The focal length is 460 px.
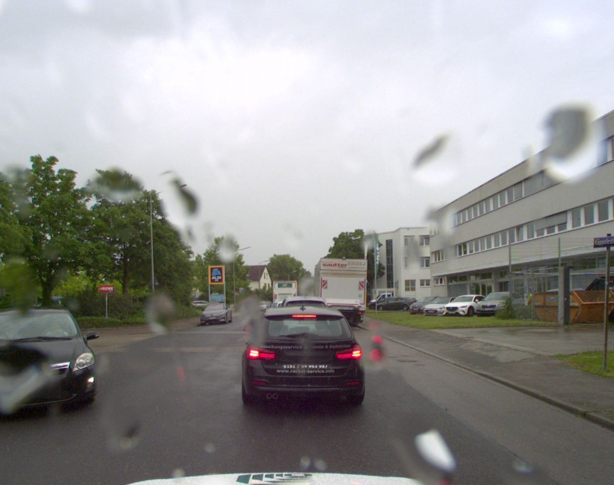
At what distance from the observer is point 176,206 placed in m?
33.2

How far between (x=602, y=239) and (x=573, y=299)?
530 inches

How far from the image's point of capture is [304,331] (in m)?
6.74

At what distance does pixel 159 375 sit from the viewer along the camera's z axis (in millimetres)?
9133

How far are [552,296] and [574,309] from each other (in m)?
1.35

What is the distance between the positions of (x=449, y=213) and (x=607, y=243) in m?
50.4

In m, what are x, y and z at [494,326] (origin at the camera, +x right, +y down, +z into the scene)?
(8.11, 3.70, 20.68)

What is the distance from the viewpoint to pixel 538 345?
13731 millimetres

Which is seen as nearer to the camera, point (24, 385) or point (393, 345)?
point (24, 385)

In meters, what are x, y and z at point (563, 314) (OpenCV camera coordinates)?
(10.74, 3.12, 20.32)

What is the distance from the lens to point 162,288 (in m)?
34.4

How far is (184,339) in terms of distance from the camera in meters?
17.8

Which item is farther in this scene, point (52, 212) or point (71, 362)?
point (52, 212)

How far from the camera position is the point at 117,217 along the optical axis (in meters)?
28.1

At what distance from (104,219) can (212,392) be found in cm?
2573

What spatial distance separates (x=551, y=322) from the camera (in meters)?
20.0

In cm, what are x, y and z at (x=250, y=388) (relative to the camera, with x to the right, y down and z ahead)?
(-75, 190, 581)

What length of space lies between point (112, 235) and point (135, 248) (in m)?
2.06

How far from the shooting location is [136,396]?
7061mm

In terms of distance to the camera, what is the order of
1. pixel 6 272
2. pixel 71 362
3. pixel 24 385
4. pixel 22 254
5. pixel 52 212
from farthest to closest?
1. pixel 6 272
2. pixel 52 212
3. pixel 22 254
4. pixel 71 362
5. pixel 24 385

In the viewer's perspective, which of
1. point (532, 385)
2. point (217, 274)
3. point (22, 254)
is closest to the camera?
point (532, 385)

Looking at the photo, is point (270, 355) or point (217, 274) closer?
point (270, 355)

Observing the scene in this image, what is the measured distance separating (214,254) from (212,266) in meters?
10.5
